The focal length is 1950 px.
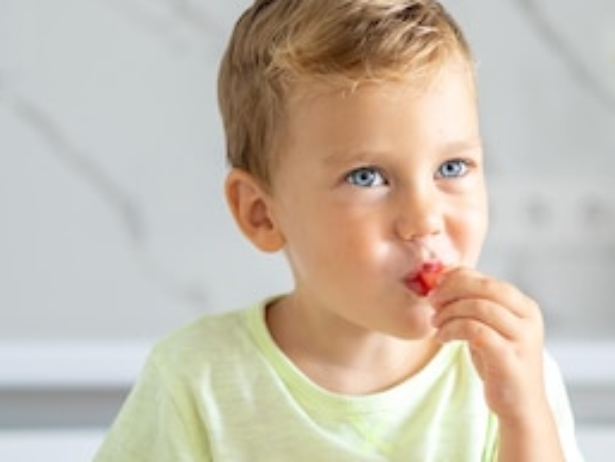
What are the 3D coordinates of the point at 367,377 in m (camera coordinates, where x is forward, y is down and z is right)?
(1.54, 0.12, 0.05)

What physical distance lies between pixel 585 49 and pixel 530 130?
15 centimetres

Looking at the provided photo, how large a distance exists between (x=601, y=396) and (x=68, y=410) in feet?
2.29

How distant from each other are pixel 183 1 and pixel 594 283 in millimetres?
780

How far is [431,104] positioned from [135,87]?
5.62ft

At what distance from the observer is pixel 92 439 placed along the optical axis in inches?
98.0

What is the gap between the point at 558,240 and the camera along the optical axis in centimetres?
306

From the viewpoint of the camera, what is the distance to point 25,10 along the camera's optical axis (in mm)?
3040

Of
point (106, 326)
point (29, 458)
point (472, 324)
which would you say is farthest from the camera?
point (106, 326)

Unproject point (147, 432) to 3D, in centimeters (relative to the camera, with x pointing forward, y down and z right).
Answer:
(154, 16, -13)

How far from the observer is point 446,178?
4.53ft

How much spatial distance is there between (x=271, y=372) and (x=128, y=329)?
4.94ft

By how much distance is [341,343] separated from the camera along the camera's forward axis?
154 cm

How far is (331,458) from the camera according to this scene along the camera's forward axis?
1.49m

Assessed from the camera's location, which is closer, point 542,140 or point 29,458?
point 29,458

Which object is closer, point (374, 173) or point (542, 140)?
point (374, 173)

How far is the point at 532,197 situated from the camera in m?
3.06

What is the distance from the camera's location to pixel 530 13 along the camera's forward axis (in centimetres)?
306

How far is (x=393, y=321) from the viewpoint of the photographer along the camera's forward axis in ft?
4.61

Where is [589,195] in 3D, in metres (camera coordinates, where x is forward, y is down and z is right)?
(3.06, -0.06, 0.45)

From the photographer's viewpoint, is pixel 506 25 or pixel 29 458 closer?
pixel 29 458

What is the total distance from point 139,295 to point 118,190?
0.17 m

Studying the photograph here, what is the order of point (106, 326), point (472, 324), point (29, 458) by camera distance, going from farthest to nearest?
point (106, 326) → point (29, 458) → point (472, 324)
